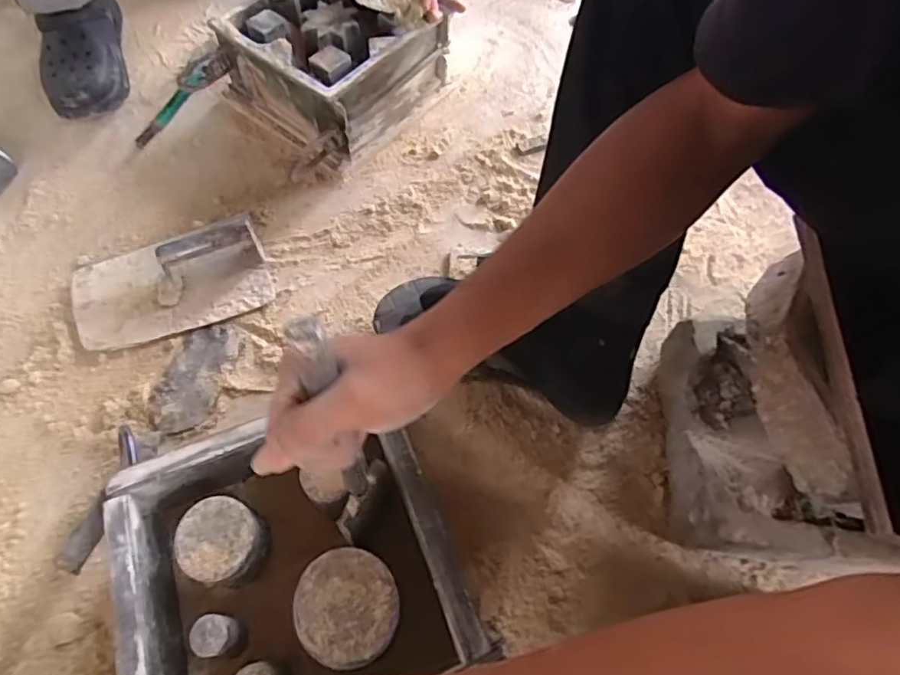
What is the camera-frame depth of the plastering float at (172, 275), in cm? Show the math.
Edges: (72, 321), (267, 257)
Physical span across the view ≈ 23.6 cm
Span in the image = √((267 − 72)² + (321 − 257)²) = 205 px
Focal length ≈ 590 px
Distance = focal length × physical span / span in the image = 590 × 23.6 / 205 = 67.9 cm
